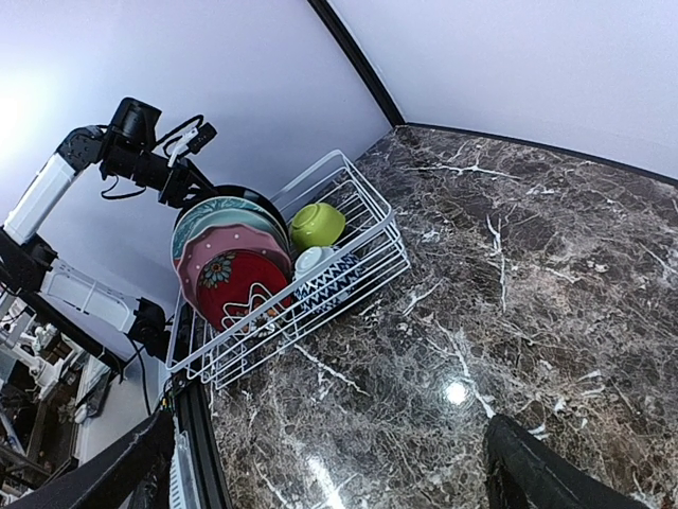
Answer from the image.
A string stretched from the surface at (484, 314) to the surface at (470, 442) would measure 0.151 metres.
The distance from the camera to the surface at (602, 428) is 0.230 metres.
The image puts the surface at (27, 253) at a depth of 0.473 metres.
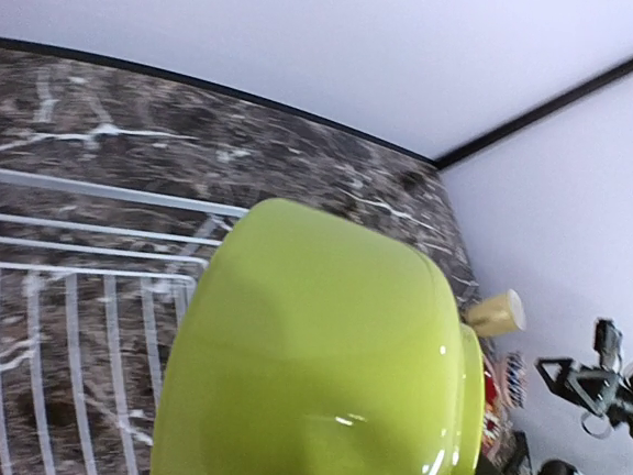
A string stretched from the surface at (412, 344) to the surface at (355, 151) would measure 0.586 metres.
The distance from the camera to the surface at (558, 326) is 0.724 metres.
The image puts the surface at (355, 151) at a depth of 0.623 metres.
